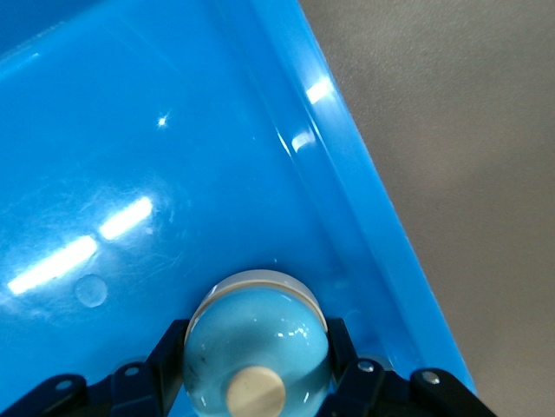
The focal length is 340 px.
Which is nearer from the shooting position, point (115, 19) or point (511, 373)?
point (115, 19)

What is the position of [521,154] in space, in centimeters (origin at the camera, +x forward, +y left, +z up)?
(15.3, -11.1, 2.6)

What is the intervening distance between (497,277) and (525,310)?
0.022m

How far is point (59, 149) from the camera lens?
0.493ft

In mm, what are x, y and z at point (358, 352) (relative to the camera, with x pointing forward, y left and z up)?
(160, -38, -68)

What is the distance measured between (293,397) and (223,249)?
6.8cm

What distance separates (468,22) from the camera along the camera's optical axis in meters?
0.146

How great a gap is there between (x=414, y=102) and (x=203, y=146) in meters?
0.097

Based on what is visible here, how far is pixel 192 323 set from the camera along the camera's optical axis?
137 mm

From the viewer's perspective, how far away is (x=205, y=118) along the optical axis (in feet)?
0.487

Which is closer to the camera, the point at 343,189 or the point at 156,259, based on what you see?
the point at 343,189

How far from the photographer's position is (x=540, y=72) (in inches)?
5.83

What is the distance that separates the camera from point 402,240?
0.412ft

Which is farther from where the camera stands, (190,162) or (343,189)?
(190,162)

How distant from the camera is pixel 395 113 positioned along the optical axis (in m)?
0.151

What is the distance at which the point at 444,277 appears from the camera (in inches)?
6.31

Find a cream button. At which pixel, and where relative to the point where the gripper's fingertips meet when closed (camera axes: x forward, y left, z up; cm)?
(256, 393), offset (-4.8, -0.3, -0.4)

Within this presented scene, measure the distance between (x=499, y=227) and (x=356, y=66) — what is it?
100 mm
